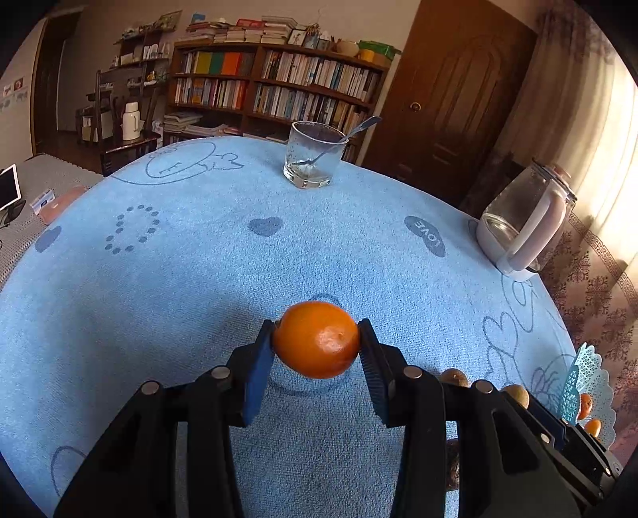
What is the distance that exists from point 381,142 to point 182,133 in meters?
1.532

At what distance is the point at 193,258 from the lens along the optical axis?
17.9 cm

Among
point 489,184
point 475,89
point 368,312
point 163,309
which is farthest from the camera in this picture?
point 475,89

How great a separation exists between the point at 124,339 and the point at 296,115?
1638 mm

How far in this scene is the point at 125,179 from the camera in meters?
0.213

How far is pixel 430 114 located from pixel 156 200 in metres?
1.721

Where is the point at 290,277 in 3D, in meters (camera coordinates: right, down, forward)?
(-0.021, 0.011, 0.195)

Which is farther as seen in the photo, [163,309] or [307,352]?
[163,309]

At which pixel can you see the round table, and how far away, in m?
[199,259], 0.179 m

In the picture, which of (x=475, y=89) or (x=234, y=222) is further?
(x=475, y=89)

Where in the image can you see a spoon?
[365,125]

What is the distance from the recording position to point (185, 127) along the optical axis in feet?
5.047

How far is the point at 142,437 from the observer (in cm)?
4.1

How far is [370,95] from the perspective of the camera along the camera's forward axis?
3.985 feet

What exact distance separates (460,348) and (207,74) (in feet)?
6.783

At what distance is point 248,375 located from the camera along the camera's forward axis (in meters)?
0.077

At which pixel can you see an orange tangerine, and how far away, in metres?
(316, 339), 0.098 metres

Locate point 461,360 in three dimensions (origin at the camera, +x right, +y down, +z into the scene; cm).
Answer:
(13.0, 8.8, 18.0)

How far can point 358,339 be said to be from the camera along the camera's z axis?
107mm

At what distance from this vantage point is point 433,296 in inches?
8.84
